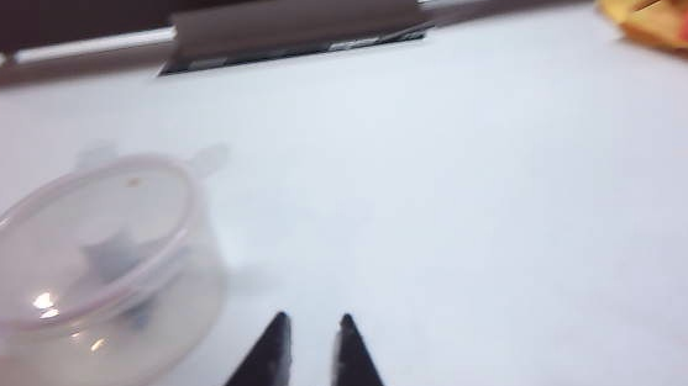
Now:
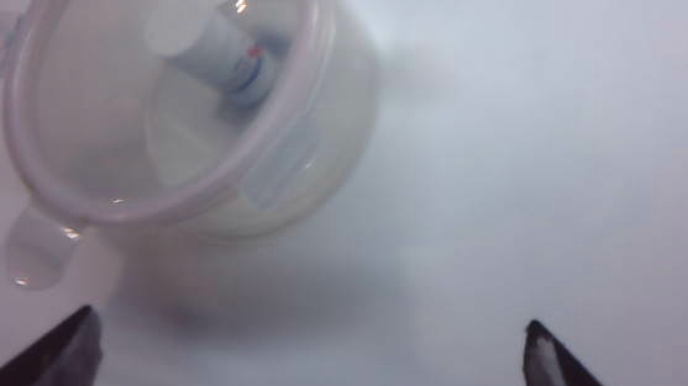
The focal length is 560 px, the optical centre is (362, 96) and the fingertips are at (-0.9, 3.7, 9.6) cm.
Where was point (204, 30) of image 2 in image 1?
[118, 231]
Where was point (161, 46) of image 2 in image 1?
[86, 238]
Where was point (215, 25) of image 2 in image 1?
[126, 231]
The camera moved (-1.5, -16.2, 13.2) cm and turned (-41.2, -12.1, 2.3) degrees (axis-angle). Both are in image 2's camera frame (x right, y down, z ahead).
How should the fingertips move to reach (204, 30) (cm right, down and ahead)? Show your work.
Same point in image 1: (118, 231)
Lens distortion: small
Corrected for the turn = (118, 231) rotated by (41.2, 12.1, -2.3) degrees = (235, -185)
Disparity in y = -185 − 30 = -215 px
Pixels from centre = -185 − 96 = -281 px
Depth = (focal length × move down − pixels from centre × move ahead) ÷ disparity = (560 × (-16.2) − (-281) × 13.2) ÷ (-215) = (-9072 − (-3709.2)) ÷ (-215) = -5362.8 ÷ (-215) = 24.9 cm
Right of the camera = (x − centre x) × depth ÷ focal length = (204 − 362) × 24.9 ÷ 560 = -7.0 cm
Down from the camera = (y − centre y) × depth ÷ focal length = (30 − 96) × 24.9 ÷ 560 = -2.9 cm
From the fingertips = (right, down, depth) − fingertips = (-7.0, -2.9, 24.9) − (-0.9, 3.7, 9.6) = (-6.1, -6.6, 15.3) cm
Between the fingers? no
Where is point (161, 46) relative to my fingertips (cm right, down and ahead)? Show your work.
Same point in image 1: (86, 238)
Lens distortion: small
Corrected for the turn = (86, 238) rotated by (41.2, 12.1, -2.3) degrees = (207, -176)
Disparity in y = -176 − 46 = -222 px
Pixels from centre = -176 − 96 = -272 px
Depth = (focal length × move down − pixels from centre × move ahead) ÷ disparity = (560 × (-16.2) − (-272) × 13.2) ÷ (-222) = (-9072 − (-3590.4)) ÷ (-222) = -5481.6 ÷ (-222) = 24.7 cm
Right of the camera = (x − centre x) × depth ÷ focal length = (161 − 362) × 24.7 ÷ 560 = -8.9 cm
Down from the camera = (y − centre y) × depth ÷ focal length = (46 − 96) × 24.7 ÷ 560 = -2.2 cm
From the fingertips = (right, down, depth) − fingertips = (-8.9, -2.2, 24.7) − (-0.9, 3.7, 9.6) = (-8.0, -5.9, 15.1) cm
Between the fingers? no
